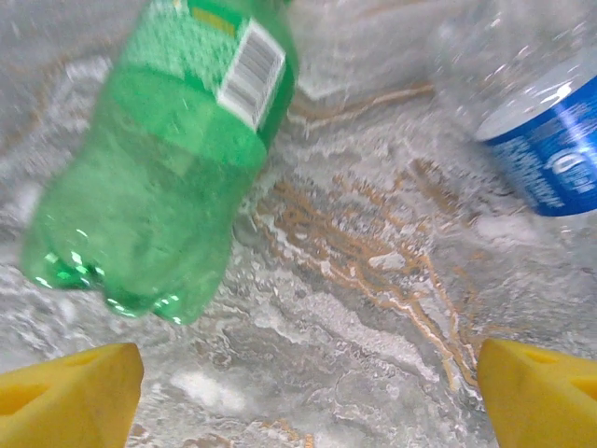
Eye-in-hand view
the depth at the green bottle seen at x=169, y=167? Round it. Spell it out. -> Eleven centimetres.
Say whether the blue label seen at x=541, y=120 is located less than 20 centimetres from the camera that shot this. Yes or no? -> Yes.
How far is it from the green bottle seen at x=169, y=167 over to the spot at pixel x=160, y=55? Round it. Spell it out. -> Three centimetres.
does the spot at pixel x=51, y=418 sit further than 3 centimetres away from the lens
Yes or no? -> Yes.
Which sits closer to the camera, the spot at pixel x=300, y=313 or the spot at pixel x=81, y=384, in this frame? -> The spot at pixel x=81, y=384.
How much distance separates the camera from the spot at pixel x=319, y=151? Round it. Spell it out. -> Seventeen centimetres.
